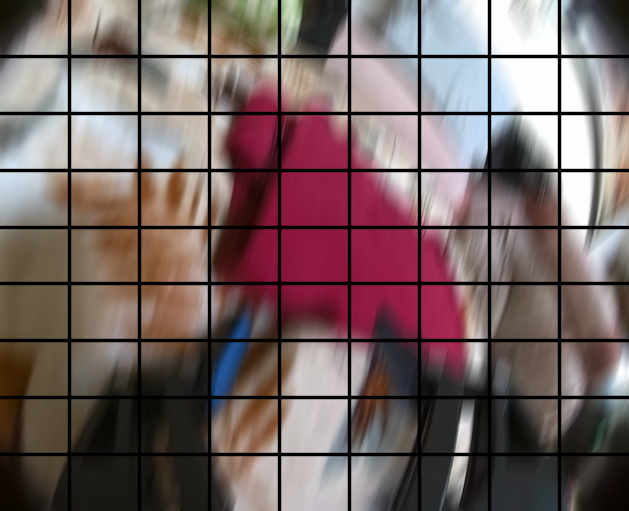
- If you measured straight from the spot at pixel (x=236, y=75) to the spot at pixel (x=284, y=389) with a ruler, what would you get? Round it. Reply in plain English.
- About 30 centimeters.
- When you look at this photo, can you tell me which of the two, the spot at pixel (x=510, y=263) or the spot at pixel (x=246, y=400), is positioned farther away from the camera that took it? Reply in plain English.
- The more distant is the spot at pixel (x=510, y=263).
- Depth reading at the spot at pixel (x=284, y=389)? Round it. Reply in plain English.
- Depth: 11 centimeters.
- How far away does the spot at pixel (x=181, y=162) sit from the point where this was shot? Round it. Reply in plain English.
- About 11 centimeters from the camera.
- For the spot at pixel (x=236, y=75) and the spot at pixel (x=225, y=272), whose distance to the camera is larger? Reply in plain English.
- The spot at pixel (x=236, y=75) is the more distant one.
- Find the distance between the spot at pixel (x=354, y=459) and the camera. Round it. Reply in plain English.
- The camera is 12 centimeters from the spot at pixel (x=354, y=459).
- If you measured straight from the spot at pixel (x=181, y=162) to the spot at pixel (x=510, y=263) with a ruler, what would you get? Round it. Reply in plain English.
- approx 92 centimeters
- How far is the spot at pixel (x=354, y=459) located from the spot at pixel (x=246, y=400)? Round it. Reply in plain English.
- The distance is about 10 centimeters.
